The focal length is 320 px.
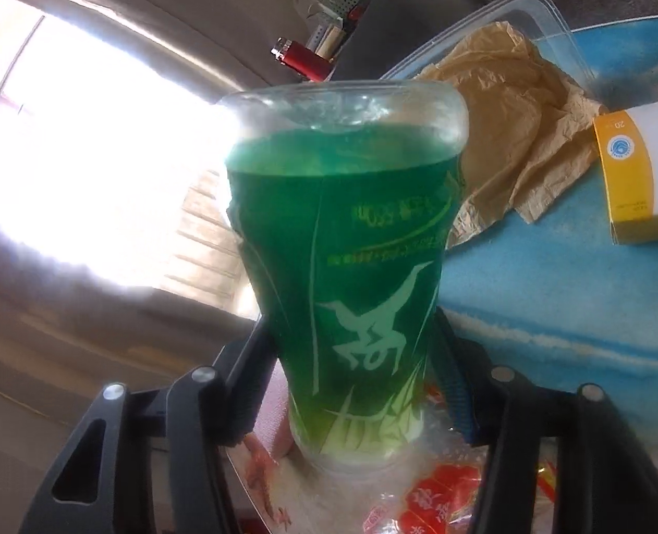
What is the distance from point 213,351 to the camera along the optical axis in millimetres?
1088

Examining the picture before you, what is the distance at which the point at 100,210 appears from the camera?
1681 mm

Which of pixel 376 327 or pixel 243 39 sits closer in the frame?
pixel 376 327

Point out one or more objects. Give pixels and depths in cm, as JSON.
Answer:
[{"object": "green label", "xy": [346, 237], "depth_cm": 7.5}]

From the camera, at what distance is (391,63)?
0.94 metres

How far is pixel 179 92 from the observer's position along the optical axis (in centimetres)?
104.1

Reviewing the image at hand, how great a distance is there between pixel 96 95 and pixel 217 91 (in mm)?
676

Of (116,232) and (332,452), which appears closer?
(332,452)

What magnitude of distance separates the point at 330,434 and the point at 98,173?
2.21m

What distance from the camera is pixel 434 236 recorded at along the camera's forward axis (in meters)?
0.08

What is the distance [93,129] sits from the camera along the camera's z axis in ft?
4.15

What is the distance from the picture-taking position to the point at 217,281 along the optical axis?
2184 mm

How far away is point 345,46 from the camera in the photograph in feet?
2.81

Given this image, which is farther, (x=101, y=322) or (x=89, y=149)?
(x=89, y=149)

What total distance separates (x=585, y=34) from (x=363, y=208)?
0.904 feet

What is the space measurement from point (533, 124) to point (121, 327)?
3.865 ft

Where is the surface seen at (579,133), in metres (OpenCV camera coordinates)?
(0.154, -0.080, 0.141)

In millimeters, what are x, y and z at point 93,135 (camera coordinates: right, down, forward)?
(-1327, -674, 1317)
